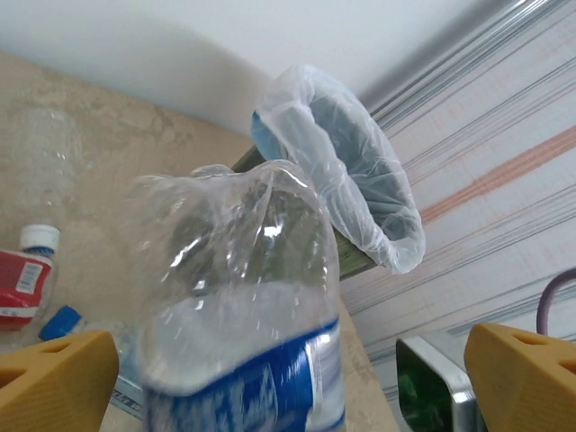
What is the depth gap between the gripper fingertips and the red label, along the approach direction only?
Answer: Approx. 16.0 cm.
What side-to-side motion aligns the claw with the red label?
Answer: 21.2 cm to the left.
